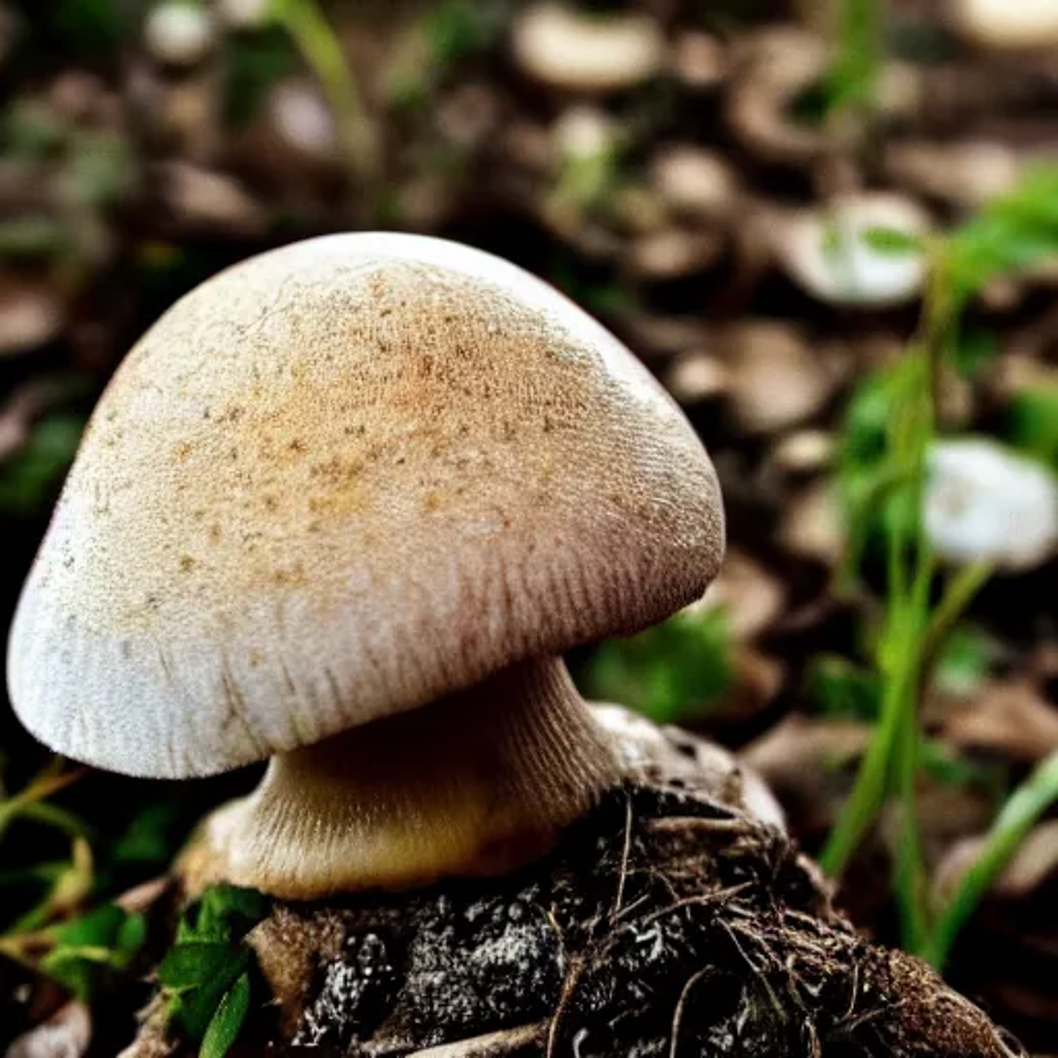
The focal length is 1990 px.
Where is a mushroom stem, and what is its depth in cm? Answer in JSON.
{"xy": [416, 794], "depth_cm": 16.2}
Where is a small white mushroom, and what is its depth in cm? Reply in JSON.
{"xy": [362, 563], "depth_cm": 14.5}
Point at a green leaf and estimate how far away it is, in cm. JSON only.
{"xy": [94, 949], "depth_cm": 17.8}
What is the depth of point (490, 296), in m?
0.160
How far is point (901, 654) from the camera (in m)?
0.197
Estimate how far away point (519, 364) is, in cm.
15.5
